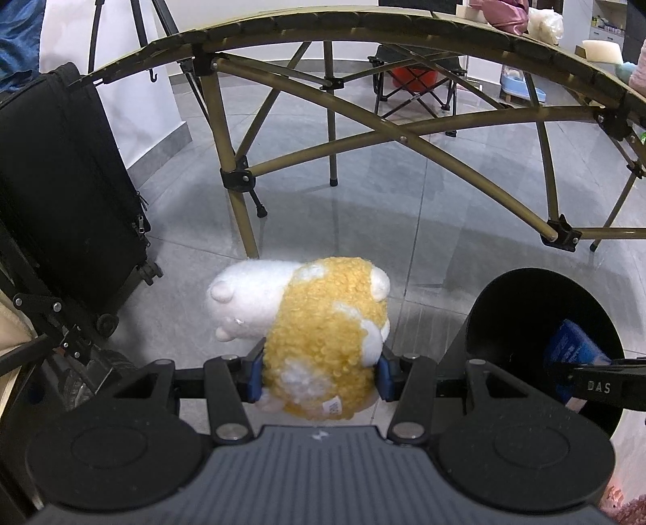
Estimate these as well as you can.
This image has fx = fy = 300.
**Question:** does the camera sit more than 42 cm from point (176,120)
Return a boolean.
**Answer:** True

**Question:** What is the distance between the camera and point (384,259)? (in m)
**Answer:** Approximately 0.645 m.

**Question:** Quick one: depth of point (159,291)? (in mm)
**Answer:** Approximately 626 mm.

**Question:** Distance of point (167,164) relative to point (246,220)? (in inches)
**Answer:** Approximately 34.0 in.

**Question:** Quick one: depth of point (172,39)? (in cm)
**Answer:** Approximately 17.3 cm.

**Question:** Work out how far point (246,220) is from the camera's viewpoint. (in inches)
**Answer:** Approximately 15.9 in.

